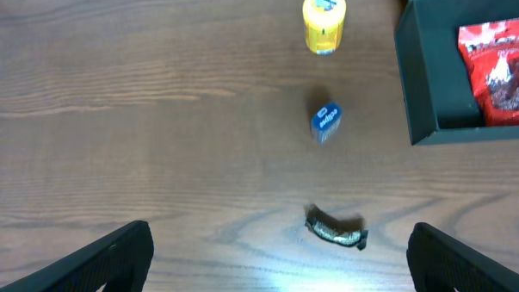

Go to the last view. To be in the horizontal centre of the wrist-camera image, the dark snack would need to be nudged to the left.
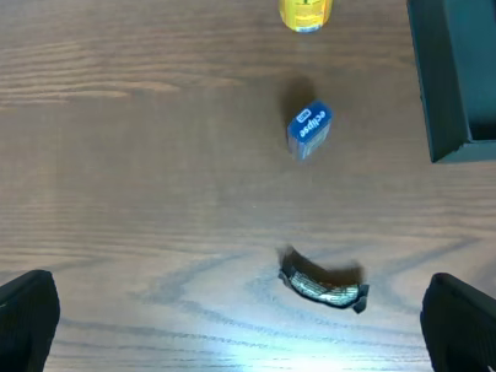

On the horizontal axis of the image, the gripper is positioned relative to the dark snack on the left.
